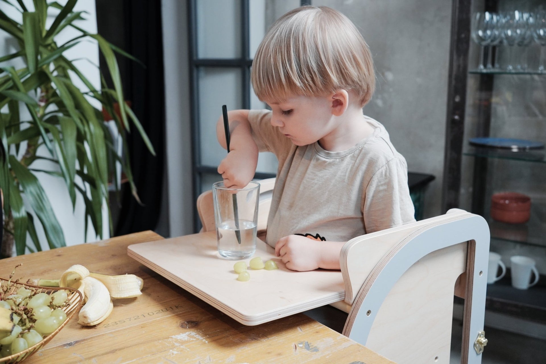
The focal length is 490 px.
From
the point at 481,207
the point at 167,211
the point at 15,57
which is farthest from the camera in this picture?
the point at 167,211

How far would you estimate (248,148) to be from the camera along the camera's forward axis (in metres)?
1.13

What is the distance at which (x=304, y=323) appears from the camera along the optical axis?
2.54 feet

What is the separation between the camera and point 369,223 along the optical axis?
99 cm

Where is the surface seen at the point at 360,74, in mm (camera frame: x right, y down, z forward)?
(174, -215, 979)

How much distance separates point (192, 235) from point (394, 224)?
0.45 m

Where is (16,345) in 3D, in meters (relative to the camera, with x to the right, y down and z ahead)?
(-0.31, 0.20, 0.59)

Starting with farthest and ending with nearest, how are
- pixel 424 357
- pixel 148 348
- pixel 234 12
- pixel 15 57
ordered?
pixel 234 12 > pixel 15 57 > pixel 424 357 > pixel 148 348

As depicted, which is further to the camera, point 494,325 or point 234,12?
point 234,12

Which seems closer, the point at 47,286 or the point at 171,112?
the point at 47,286

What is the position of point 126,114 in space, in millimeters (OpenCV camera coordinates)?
(-941, -437, 3162)

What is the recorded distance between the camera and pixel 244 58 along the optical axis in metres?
2.65

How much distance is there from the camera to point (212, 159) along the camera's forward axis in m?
2.97

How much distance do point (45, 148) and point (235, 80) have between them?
3.74 ft

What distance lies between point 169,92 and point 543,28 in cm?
200

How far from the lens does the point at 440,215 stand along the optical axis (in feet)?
3.02

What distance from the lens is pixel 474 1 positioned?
189cm

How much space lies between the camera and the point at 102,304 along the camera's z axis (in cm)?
78

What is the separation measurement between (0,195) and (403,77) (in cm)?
179

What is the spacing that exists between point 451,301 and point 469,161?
1.28 meters

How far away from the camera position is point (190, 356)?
0.67 meters

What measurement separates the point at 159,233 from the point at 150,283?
99.5 inches

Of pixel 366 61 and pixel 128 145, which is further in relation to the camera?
pixel 128 145
